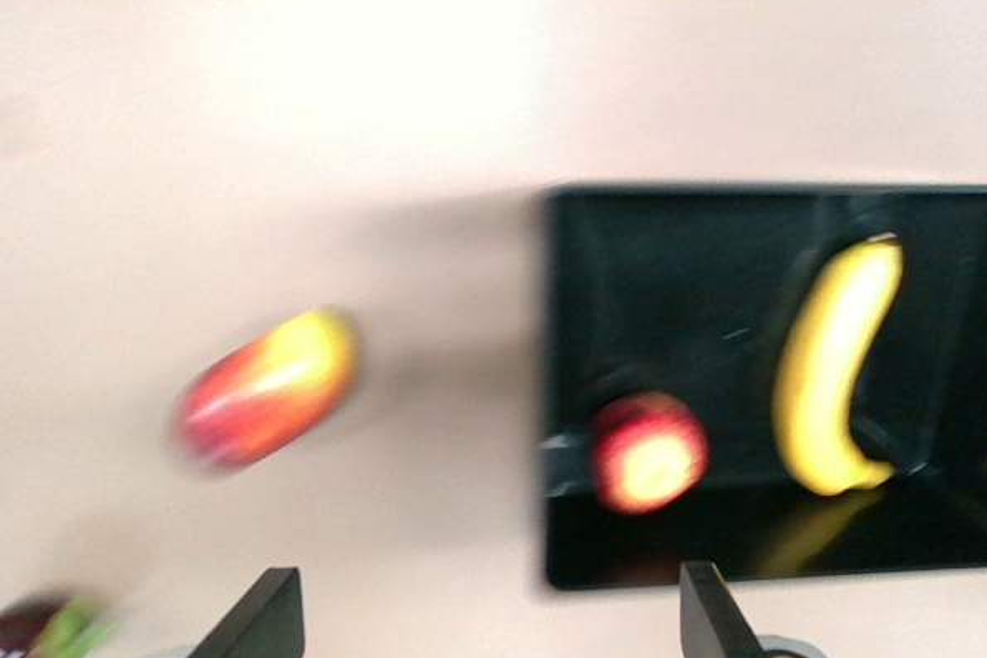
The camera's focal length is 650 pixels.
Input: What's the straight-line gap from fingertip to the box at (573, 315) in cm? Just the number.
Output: 27.7
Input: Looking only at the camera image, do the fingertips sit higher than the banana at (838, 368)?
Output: no
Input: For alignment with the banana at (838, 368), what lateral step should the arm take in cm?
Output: 21.0 to the right
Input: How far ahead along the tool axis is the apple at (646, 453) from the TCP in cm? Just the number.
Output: 24.8
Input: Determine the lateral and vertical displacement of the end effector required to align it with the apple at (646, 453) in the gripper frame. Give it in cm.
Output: 8.1 to the right, 3.5 down
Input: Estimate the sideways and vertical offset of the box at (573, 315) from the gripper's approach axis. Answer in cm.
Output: 3.4 to the right, 5.3 up
